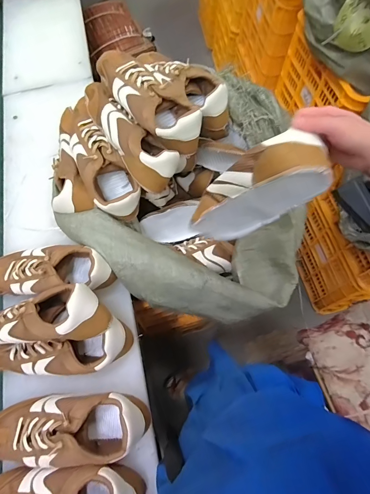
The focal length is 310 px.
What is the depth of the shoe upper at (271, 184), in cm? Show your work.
Edge pixels: (191, 226), (327, 150)
True size: about 22.8 cm
Size in pixels = sqrt((327 - 191)^2 + (226 - 150)^2) = 156 px
Distance from the camera = focal length * true size / size in pixels = 310 * 22.8 / 156 = 45.3 cm
